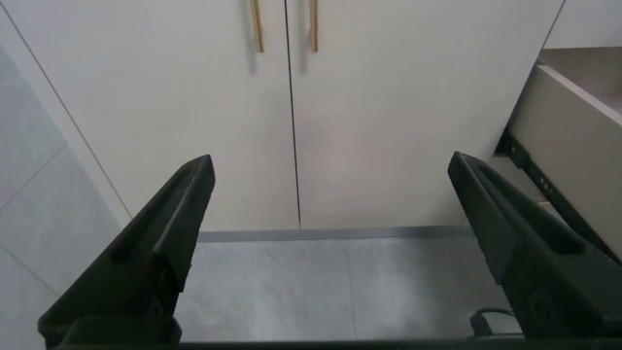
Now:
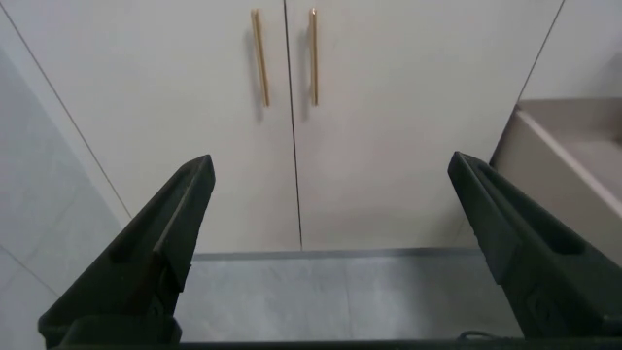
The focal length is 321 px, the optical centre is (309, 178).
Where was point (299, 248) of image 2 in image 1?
[298, 227]
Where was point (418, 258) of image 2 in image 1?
[423, 239]
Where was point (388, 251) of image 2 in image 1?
[390, 230]
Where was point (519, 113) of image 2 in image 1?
[542, 67]
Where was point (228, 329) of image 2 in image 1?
[221, 312]
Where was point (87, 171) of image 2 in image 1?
[64, 133]
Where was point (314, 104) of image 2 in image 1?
[314, 50]
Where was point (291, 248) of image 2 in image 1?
[289, 227]
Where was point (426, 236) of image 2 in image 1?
[433, 213]
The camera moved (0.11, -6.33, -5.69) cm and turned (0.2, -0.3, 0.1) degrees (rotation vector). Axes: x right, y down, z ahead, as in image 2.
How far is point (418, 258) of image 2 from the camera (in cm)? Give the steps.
In image 1: (423, 239)
Lens distortion: small
With the camera's turn undone = (423, 239) rotated by (-0.2, 0.3, -0.1) degrees = (425, 240)
Shift in y = 240 - 258 = -18 px
Pixels from centre = 240 - 178 = 62 px
Depth = (focal length × move down - pixels from centre × move ahead) / shift = (321 × (-6.33) - 62 × (-5.69)) / (-18) = (-2031.93 - (-352.78)) / (-18) = -1679.15 / (-18) = 93.3 cm
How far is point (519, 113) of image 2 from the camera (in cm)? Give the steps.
In image 1: (542, 67)
Lens distortion: small
With the camera's turn undone = (542, 67) rotated by (-0.2, 0.3, -0.1) degrees = (544, 67)
Shift in y = 67 - 113 = -46 px
Pixels from centre = 67 - 178 = -111 px
Depth = (focal length × move down - pixels from centre × move ahead) / shift = (321 × (-6.33) - (-111) × (-5.69)) / (-46) = (-2031.93 - 631.59) / (-46) = -2663.52 / (-46) = 57.9 cm
